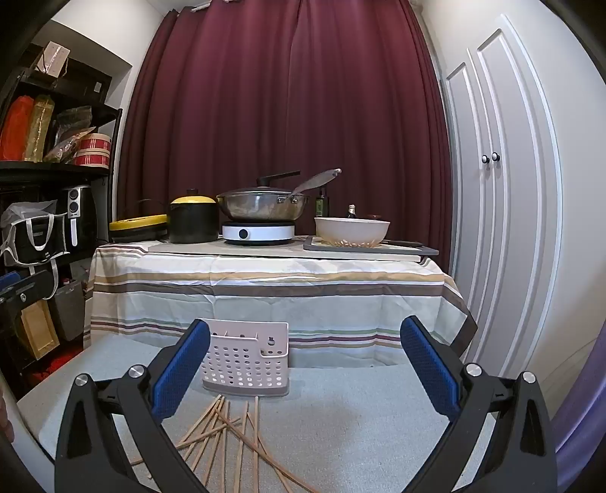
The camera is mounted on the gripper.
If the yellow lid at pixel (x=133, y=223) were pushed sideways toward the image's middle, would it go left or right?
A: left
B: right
B
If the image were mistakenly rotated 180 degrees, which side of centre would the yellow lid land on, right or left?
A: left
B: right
B
